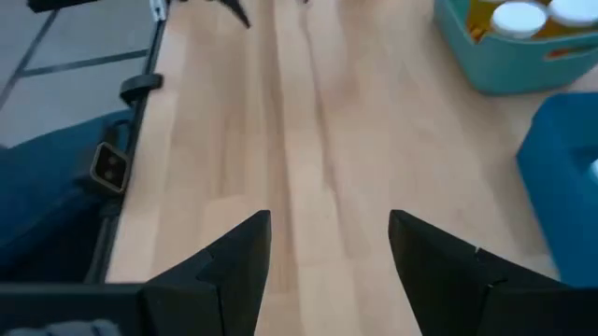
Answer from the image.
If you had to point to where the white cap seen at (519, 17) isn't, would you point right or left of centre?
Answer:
Left.
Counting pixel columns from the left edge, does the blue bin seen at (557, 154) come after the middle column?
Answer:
Yes.
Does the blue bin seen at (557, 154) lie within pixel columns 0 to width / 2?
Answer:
No.
